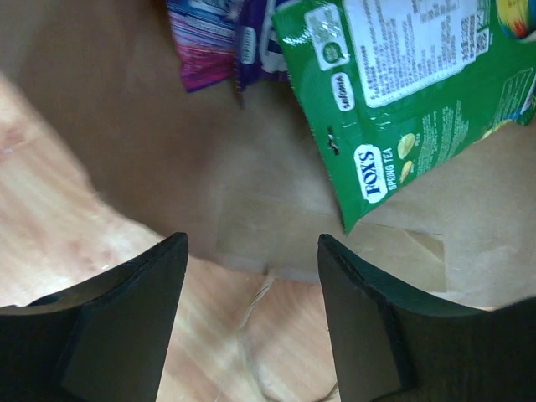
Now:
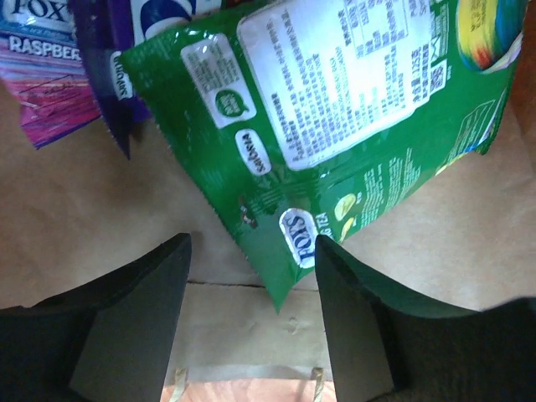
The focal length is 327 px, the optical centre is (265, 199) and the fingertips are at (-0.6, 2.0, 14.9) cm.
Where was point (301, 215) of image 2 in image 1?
[371, 150]
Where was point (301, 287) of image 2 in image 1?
[366, 221]
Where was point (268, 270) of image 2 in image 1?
[343, 196]
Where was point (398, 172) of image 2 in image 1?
[449, 121]
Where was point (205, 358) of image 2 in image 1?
[289, 261]
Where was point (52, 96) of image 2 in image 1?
[202, 58]
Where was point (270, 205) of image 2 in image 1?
[349, 137]
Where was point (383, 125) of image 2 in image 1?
[438, 77]
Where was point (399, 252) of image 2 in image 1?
[450, 201]
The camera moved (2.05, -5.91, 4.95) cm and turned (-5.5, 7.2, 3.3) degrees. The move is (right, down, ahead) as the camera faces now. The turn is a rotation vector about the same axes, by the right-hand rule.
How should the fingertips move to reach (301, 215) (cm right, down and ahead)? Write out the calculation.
In image 1: (371, 150)
Lens distortion: small
With the camera's turn undone = (371, 150) rotated by (5.5, -7.2, -3.3) degrees = (325, 115)
Parallax in y = 115 − 215 = -100 px
Pixels from centre = 115 − 199 = -84 px
Depth = (focal length × move down − pixels from centre × move ahead) / parallax = (327 × (-5.91) − (-84) × 4.95) / (-100) = (-1932.57 − (-415.8)) / (-100) = -1516.77 / (-100) = 15.2 cm
Right of the camera = (x − centre x) × depth / focal length = (301 − 265) × 15.2 / 327 = 1.7 cm
Down from the camera = (y − centre y) × depth / focal length = (215 − 199) × 15.2 / 327 = 0.7 cm
From the fingertips = (right, down, depth) − fingertips = (1.7, 0.7, 15.2) − (-0.6, 2.0, 14.9) = (2.3, -1.3, 0.3) cm
Would closing now pinch that exact spot? maybe
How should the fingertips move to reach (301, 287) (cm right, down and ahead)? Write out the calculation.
In image 1: (366, 221)
Lens distortion: small
With the camera's turn undone = (366, 221) rotated by (5.5, -7.2, -3.3) degrees = (323, 185)
Parallax in y = 185 − 287 = -102 px
Pixels from centre = 185 − 199 = -14 px
Depth = (focal length × move down − pixels from centre × move ahead) / parallax = (327 × (-5.91) − (-14) × 4.95) / (-102) = (-1932.57 − (-69.3)) / (-102) = -1863.27 / (-102) = 18.3 cm
Right of the camera = (x − centre x) × depth / focal length = (301 − 265) × 18.3 / 327 = 2.0 cm
Down from the camera = (y − centre y) × depth / focal length = (287 − 199) × 18.3 / 327 = 4.9 cm
From the fingertips = (right, down, depth) − fingertips = (2.0, 4.9, 18.3) − (-0.6, 2.0, 14.9) = (2.6, 2.9, 3.4) cm
Would closing now pinch that exact spot? no
